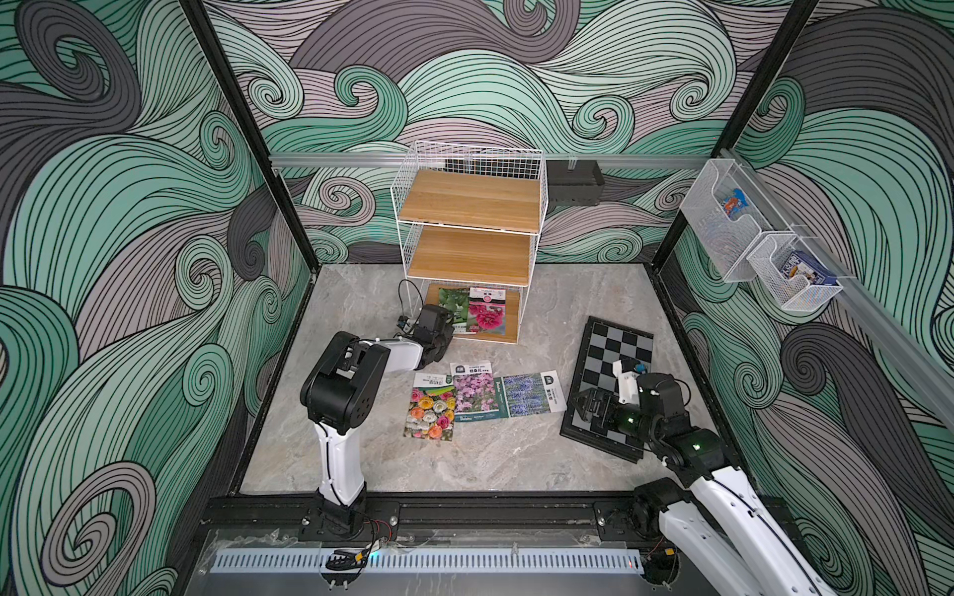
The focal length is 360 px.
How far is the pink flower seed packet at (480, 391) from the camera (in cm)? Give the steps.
Real size ≈ 15.9 cm
Edge pixels: (477, 361), (482, 421)
Size in pixels = √((482 − 477)² + (421 − 361)²) = 60 px
Depth = focal length × real size / size in pixels = 360 × 15.9 / 60 = 95.4 cm
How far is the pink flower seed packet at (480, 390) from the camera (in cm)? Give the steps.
Real size ≈ 13.5 cm
Edge pixels: (454, 392), (506, 388)
Size in pixels = √((506 − 454)² + (392 − 388)²) = 52 px
Depth = focal length × real size / size in pixels = 360 × 13.5 / 52 = 93.5 cm
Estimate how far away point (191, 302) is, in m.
0.729
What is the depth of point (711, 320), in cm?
101.1
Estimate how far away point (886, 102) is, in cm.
58.6
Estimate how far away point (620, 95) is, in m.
0.863
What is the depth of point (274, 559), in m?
0.712
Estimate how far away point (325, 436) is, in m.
0.558
